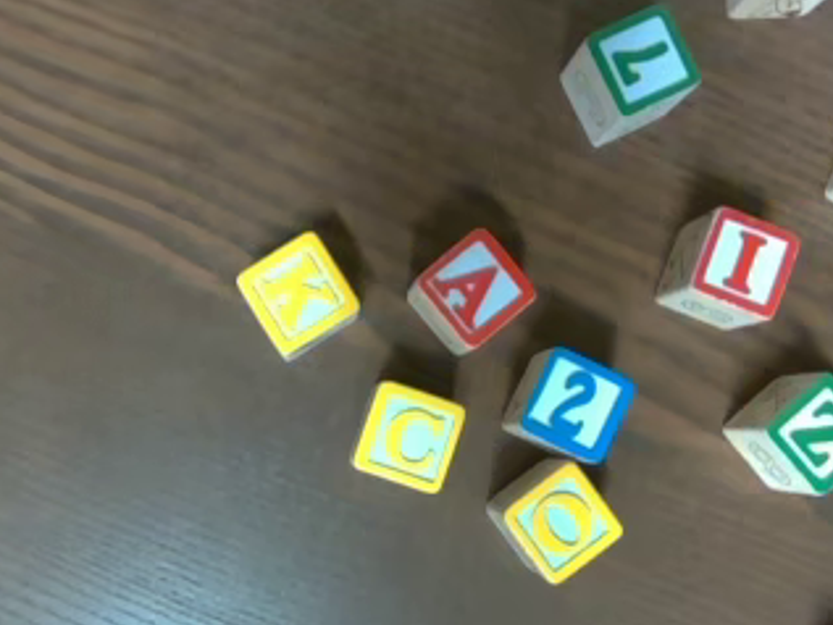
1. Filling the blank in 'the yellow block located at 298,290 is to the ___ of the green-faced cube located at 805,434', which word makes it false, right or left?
right
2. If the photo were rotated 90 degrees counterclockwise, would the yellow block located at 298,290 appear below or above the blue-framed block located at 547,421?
below
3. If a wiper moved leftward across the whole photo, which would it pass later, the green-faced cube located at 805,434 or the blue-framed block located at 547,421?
the blue-framed block
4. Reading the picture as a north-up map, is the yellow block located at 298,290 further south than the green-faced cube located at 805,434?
no
